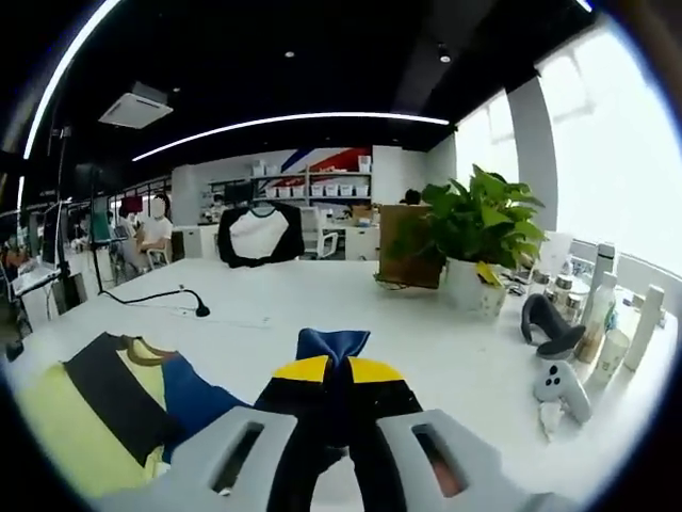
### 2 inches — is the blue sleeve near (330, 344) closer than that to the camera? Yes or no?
No

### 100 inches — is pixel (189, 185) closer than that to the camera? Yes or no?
No

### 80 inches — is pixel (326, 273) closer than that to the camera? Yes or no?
Yes

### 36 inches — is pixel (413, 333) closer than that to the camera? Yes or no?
Yes

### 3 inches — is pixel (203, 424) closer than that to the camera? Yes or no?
No

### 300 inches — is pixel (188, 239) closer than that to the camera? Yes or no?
Yes

